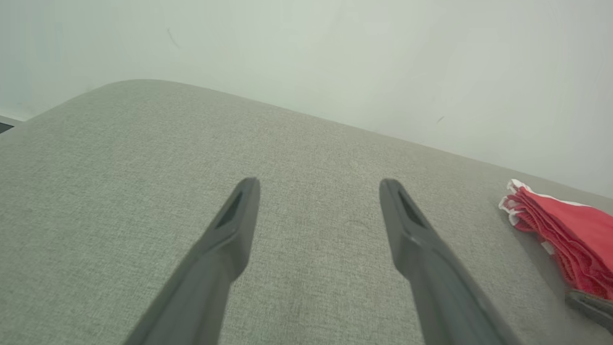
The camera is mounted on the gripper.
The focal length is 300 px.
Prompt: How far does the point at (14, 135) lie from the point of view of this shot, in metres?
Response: The depth is 0.290 metres.

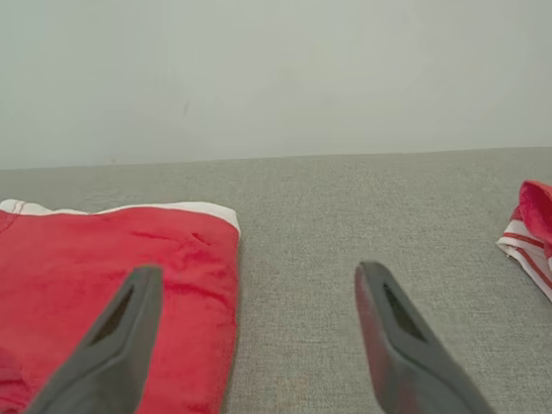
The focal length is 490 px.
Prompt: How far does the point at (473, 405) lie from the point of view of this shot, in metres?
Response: The depth is 0.071 metres.

